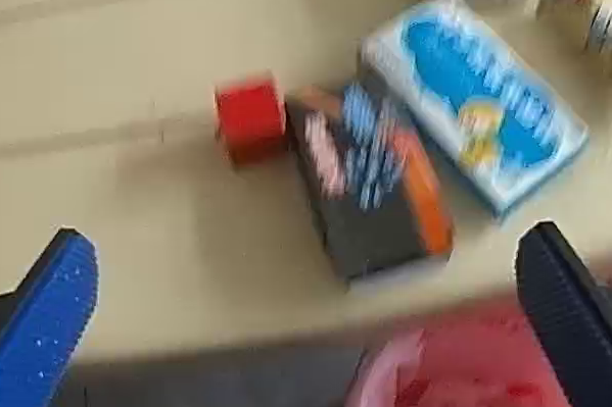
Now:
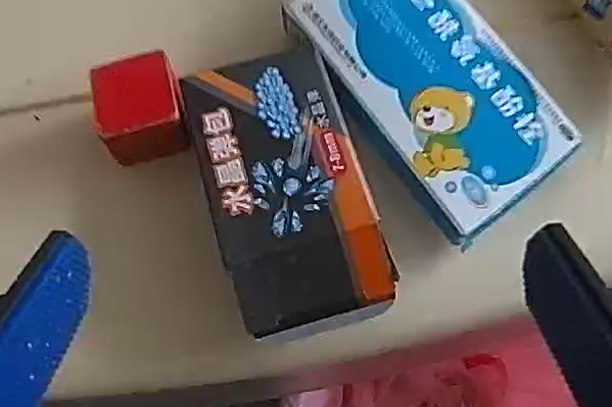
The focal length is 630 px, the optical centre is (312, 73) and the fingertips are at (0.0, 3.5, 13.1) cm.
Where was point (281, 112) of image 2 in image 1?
[362, 120]
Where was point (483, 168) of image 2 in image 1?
[513, 159]
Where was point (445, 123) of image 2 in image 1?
[484, 127]
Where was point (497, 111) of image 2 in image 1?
[523, 117]
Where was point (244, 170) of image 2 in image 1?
[338, 163]
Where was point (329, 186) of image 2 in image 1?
[399, 174]
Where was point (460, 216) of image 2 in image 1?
[497, 195]
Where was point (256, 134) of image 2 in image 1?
[344, 139]
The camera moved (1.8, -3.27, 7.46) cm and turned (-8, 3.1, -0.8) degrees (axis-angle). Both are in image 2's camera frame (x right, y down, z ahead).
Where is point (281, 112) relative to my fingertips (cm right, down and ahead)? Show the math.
In image 1: (362, 120)
Lens distortion: small
Without the rotation = (362, 120) rotated by (8, -3.1, 0.8) degrees = (328, 32)
Parallax in y = 32 - 112 = -80 px
Pixels from centre = 32 - 73 = -41 px
Depth = (focal length · move down - pixels from centre · move ahead) / parallax = (630 · (-3.27) - (-41) · 7.46) / (-80) = (-2060.1 - (-305.86)) / (-80) = -1754.24 / (-80) = 21.9 cm
Right of the camera = (x - centre x) · depth / focal length = (281 - 312) · 21.9 / 630 = -1.1 cm
Down from the camera = (y - centre y) · depth / focal length = (112 - 73) · 21.9 / 630 = 1.4 cm
From the fingertips = (right, down, depth) - fingertips = (-1.1, 1.4, 21.9) - (0.0, 3.5, 13.1) = (-1.1, -2.1, 8.8) cm
If I closed now, would that point be between the fingertips? no
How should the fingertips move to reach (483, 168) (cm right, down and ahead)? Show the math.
In image 1: (513, 159)
Lens distortion: small
Without the rotation = (513, 159) rotated by (8, -3.1, 0.8) degrees = (474, 72)
Parallax in y = 72 - 168 = -96 px
Pixels from centre = 72 - 73 = -1 px
Depth = (focal length · move down - pixels from centre · move ahead) / parallax = (630 · (-3.27) - (-1) · 7.46) / (-96) = (-2060.1 - (-7.46)) / (-96) = -2052.64 / (-96) = 21.4 cm
Right of the camera ≈ 6.0 cm
Down from the camera ≈ 3.4 cm
From the fingertips = (right, down, depth) - fingertips = (6.0, 3.4, 21.4) - (0.0, 3.5, 13.1) = (6.0, -0.1, 8.3) cm
If I closed now, would that point be between the fingertips? no
